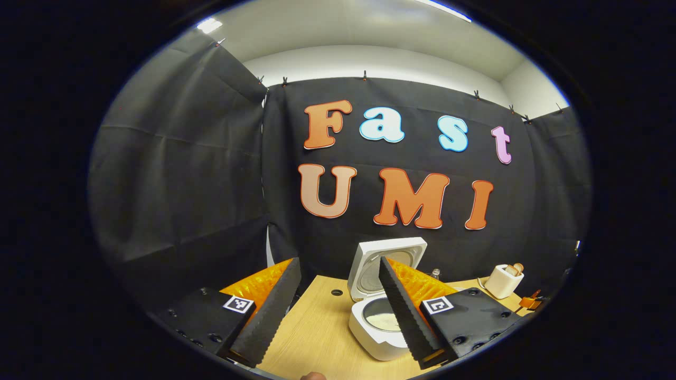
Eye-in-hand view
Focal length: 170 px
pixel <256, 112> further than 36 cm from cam yes
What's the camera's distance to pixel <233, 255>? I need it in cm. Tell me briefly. From the viewpoint of this photo, pixel <233, 255> is 62.6 cm away.
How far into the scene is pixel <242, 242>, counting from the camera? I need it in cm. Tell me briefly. Pixel <242, 242> appears at a camera distance of 70.6 cm.
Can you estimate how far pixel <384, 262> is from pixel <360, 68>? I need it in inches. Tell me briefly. The real-world distance between pixel <360, 68> and pixel <384, 262> is approximately 46.0 in.
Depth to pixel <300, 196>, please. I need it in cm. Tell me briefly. From where the picture was taken, pixel <300, 196> is about 91.4 cm away.
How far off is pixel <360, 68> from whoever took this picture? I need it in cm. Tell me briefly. Pixel <360, 68> is at a depth of 79.0 cm.
